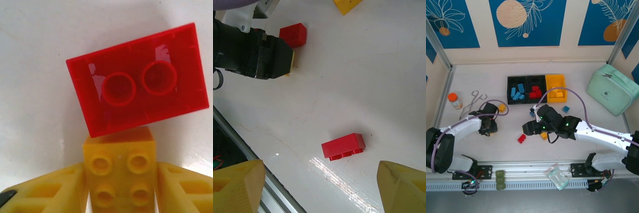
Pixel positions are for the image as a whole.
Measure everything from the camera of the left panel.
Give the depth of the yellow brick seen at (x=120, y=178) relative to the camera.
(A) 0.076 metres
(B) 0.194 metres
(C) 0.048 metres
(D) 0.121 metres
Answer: A
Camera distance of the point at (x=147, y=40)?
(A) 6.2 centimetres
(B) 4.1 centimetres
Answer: A
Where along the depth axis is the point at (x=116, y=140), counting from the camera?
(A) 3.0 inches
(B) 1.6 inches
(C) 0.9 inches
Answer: A
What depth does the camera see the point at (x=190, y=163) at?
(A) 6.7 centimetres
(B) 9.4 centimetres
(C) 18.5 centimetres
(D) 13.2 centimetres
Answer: B
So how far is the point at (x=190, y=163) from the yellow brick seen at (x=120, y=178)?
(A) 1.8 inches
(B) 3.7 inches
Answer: A
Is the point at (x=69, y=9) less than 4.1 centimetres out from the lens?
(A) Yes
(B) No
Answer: B
